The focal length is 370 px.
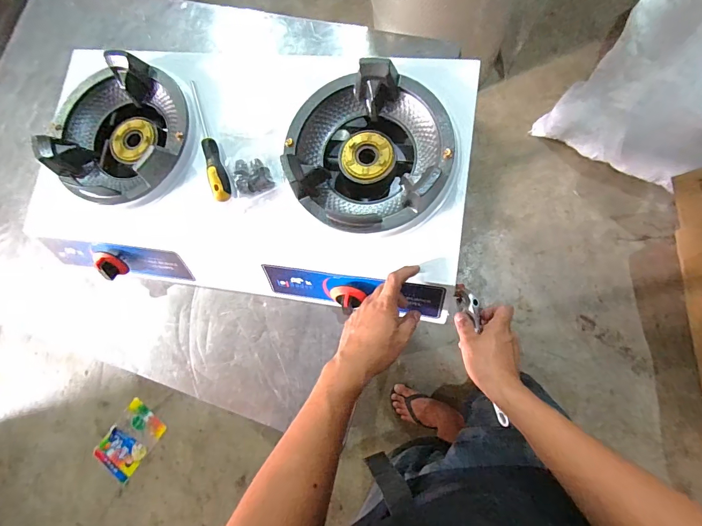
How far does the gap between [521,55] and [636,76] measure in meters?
0.42

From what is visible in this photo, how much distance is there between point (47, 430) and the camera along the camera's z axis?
59.12 inches

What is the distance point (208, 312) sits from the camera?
668 millimetres

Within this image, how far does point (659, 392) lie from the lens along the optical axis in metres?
1.21

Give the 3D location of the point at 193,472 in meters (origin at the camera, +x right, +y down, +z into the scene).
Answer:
(-0.609, 0.813, 1.432)

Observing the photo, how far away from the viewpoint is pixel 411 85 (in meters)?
0.54

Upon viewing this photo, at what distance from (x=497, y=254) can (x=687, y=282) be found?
0.54 metres

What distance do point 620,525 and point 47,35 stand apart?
4.090ft

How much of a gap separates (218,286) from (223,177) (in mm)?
202

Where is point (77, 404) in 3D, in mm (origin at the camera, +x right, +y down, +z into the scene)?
(-1127, 583, 1526)

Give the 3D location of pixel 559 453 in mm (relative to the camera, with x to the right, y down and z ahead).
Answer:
(218, 199, 386)

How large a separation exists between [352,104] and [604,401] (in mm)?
1266

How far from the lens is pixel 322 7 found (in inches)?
64.05

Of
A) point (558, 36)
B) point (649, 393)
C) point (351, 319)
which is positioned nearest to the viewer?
point (351, 319)

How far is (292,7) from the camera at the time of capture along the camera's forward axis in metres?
1.62

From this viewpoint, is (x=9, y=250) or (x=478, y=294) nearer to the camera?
(x=9, y=250)

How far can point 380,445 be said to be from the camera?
1.31m

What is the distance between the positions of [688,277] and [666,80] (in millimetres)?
565

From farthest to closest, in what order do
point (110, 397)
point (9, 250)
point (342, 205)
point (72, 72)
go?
1. point (110, 397)
2. point (9, 250)
3. point (72, 72)
4. point (342, 205)

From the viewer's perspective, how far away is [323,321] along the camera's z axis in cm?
63.9

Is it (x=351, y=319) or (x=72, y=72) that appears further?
(x=72, y=72)

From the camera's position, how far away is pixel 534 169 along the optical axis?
1.36 metres

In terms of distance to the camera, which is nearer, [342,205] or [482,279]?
[342,205]
